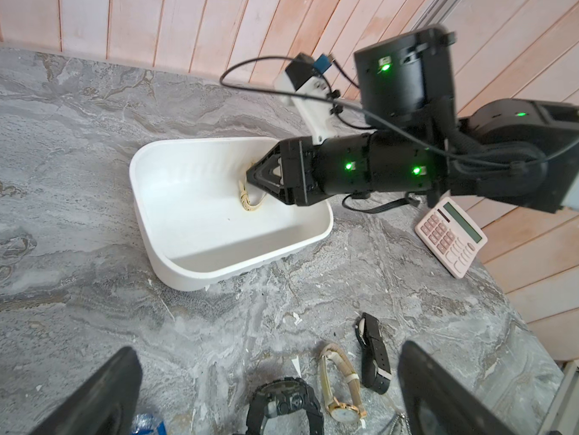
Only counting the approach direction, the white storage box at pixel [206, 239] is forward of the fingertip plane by 22 cm.
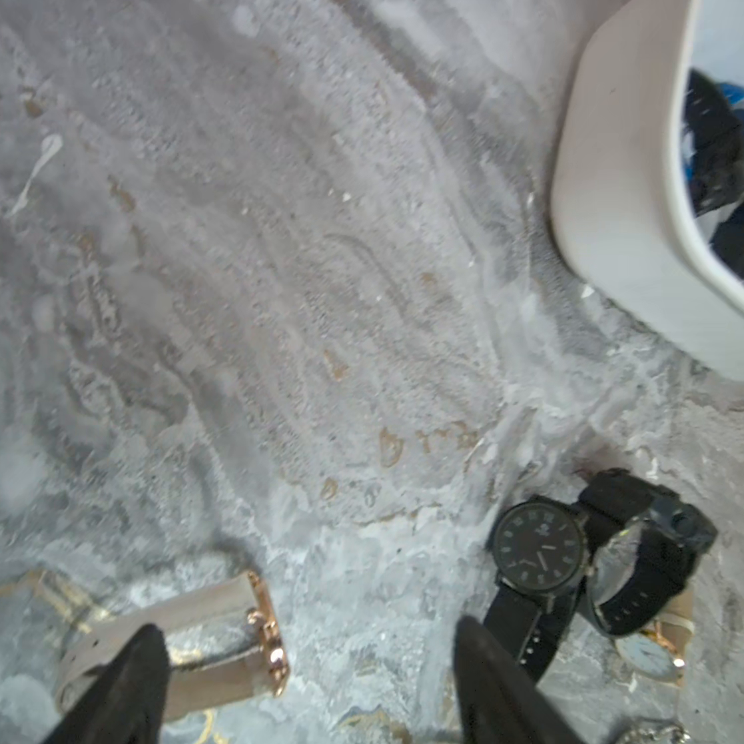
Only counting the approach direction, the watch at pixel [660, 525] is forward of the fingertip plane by 10 cm.
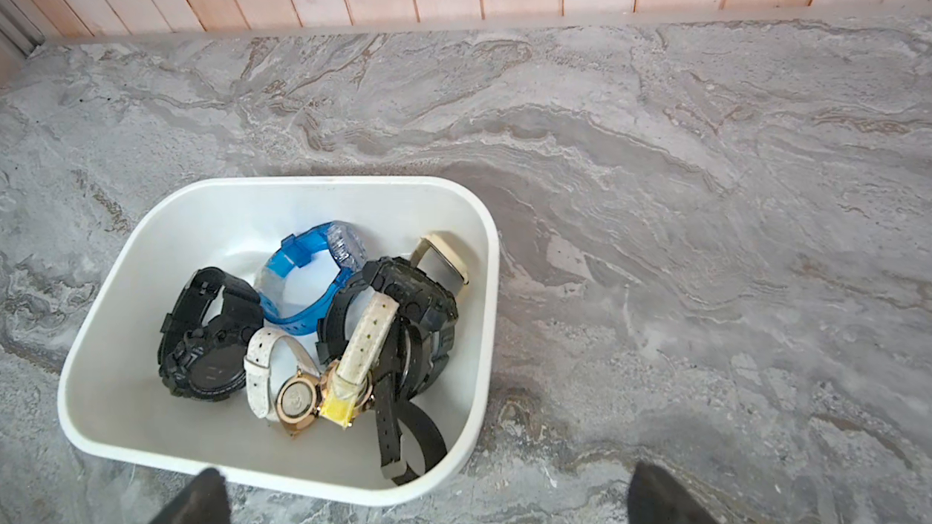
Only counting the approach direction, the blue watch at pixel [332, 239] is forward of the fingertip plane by 23 cm.
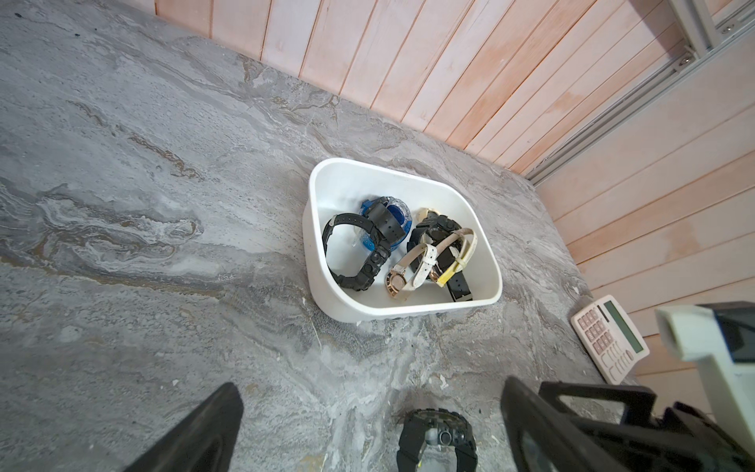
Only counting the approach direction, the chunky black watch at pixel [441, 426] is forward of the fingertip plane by 7 cm.
